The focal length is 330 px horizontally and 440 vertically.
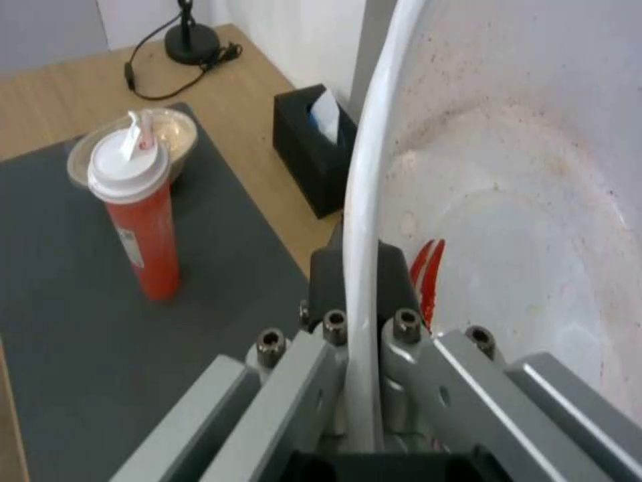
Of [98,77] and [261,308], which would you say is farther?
[98,77]

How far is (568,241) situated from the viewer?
0.186 m

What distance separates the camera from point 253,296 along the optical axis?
0.541 m

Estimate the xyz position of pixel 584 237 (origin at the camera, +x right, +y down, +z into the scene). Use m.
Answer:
(0.150, -0.001, 0.184)

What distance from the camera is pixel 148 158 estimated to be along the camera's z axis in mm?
386

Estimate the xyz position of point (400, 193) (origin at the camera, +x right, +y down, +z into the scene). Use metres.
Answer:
(0.042, -0.019, 0.172)

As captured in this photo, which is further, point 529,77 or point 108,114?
point 108,114

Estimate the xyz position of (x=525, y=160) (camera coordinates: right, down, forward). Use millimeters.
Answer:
(116, -34, 184)

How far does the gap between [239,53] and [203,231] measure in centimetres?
51.9

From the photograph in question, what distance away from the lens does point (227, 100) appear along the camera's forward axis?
0.816 meters

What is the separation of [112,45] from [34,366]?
1082 mm

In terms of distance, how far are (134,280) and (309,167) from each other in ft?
1.109

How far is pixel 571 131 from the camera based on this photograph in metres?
0.179

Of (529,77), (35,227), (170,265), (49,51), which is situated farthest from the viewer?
(49,51)

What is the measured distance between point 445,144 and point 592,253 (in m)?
0.098

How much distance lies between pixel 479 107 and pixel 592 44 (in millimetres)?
54

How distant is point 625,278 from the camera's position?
0.581 ft

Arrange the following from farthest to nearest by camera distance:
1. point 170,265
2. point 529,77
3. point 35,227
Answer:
1. point 35,227
2. point 170,265
3. point 529,77

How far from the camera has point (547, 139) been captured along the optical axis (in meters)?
0.182

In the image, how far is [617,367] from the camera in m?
0.180

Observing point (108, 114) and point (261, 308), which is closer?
point (261, 308)

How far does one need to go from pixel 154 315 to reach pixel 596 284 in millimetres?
526

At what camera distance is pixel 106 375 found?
0.443 m
